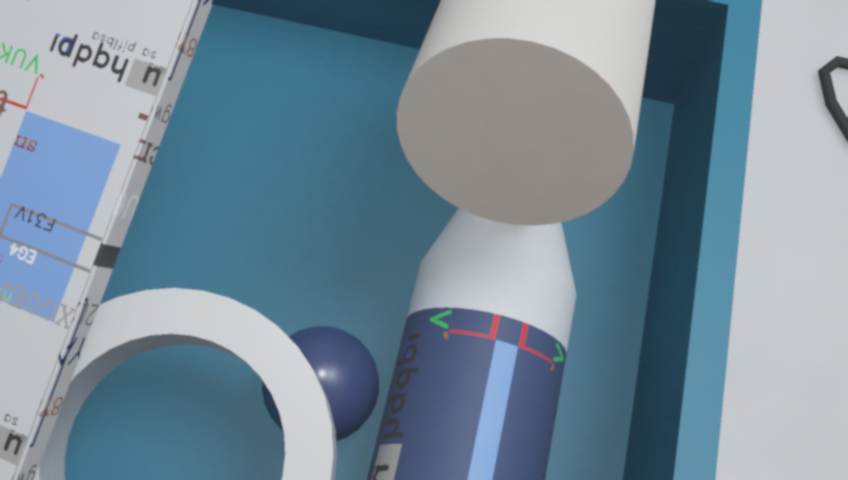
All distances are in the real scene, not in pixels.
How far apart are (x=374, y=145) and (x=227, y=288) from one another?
0.293ft

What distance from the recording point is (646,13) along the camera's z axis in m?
0.286

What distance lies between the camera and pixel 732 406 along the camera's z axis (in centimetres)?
37.5

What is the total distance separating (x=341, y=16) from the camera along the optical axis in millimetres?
423

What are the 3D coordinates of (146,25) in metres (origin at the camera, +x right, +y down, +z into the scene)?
(-0.084, -0.065, 0.284)

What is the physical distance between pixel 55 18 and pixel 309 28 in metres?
0.159

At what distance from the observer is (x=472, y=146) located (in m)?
0.271

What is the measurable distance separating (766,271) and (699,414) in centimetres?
12.6

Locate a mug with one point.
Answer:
(527, 105)

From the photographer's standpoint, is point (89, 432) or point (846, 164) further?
point (846, 164)

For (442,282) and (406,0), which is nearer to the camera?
(442,282)

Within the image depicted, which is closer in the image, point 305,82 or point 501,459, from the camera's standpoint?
point 501,459

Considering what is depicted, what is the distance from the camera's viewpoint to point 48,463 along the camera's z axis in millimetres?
300

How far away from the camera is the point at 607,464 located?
0.360 metres

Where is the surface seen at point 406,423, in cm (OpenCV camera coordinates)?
(-0.6, 6.1, 31.1)

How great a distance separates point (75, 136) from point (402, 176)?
155 mm

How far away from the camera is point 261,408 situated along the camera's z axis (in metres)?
0.363

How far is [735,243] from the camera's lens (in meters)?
0.321
